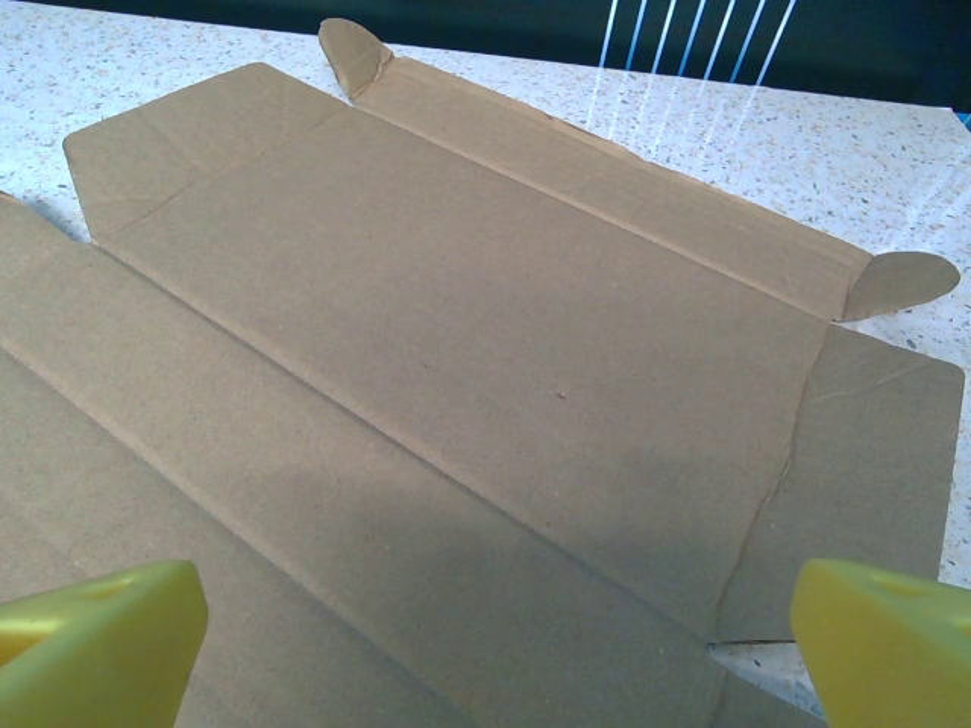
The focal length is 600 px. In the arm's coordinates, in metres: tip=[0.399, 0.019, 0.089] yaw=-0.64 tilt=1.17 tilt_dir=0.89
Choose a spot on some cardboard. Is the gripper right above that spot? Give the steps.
Cardboard: pixel (496, 413)
Where the gripper would land: (468, 700)
Gap right in the image ≈ 0.009 m
Gap up in the image ≈ 0.090 m
Image right, in the arm's axes = (cos(yaw), sin(yaw)) = (cos(-0.64), sin(-0.64)) = (0.802, -0.597)
Image up, in the arm's axes = (-sin(yaw), cos(yaw)) = (0.597, 0.802)
Move = gap right · image right + gap up · image up = 0.009 · (0.802, -0.597) + 0.090 · (0.597, 0.802) = (0.061, 0.067) m
New position = tip + move = (0.399, 0.019) + (0.061, 0.067) = (0.460, 0.086) m
Length of the move = √(0.061² + 0.067²) = 0.091 m
Lined up (within 0.02 m)? 0.091 ≥ 0.02, so no
